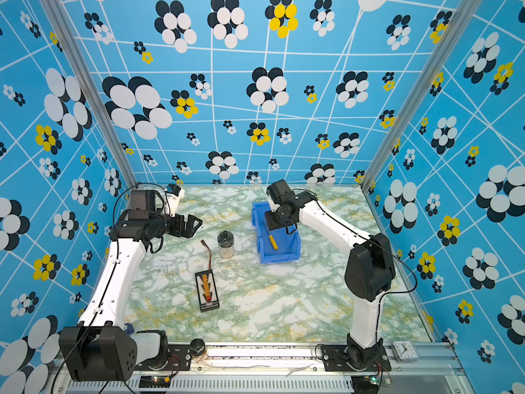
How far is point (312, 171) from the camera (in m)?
1.208
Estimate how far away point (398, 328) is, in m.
0.804
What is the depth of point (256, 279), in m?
0.917
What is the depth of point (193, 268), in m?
0.946
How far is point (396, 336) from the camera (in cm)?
78.9
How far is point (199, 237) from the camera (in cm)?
103.4
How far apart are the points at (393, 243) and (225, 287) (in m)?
0.759
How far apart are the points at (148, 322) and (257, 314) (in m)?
0.373
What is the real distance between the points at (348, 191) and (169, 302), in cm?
96.2
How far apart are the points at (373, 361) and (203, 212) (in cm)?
80.7
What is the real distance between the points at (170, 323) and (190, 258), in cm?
24.5
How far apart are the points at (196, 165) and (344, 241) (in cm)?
81.7
